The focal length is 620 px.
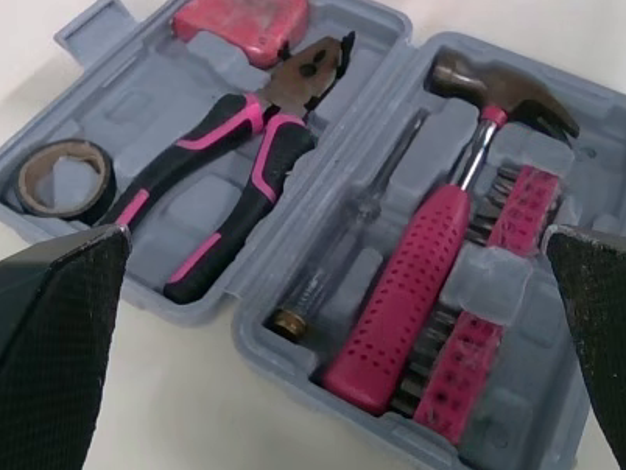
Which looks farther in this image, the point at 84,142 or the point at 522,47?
the point at 522,47

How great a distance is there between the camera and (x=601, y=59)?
325 mm

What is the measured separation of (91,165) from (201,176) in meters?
0.05

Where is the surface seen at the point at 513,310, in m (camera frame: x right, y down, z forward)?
(0.074, 0.027, 0.229)

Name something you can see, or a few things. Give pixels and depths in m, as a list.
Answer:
- slim driver [354, 237]: 0.249 m

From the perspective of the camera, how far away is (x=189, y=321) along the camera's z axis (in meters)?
0.23

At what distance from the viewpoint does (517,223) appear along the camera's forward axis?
251 mm

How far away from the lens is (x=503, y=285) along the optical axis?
235 millimetres

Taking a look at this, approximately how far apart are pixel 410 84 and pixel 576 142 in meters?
0.08

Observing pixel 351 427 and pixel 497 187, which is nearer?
pixel 351 427

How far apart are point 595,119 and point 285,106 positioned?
146 mm

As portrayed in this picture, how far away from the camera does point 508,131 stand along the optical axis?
0.28 meters

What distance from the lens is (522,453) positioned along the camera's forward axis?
8.27 inches

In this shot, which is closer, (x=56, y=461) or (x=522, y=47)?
(x=56, y=461)

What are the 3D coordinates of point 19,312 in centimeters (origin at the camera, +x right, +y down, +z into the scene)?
(-3.2, 0.8, 6.6)

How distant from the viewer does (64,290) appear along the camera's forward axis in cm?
7.4

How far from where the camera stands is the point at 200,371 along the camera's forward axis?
222 mm

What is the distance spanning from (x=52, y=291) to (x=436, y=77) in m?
0.26
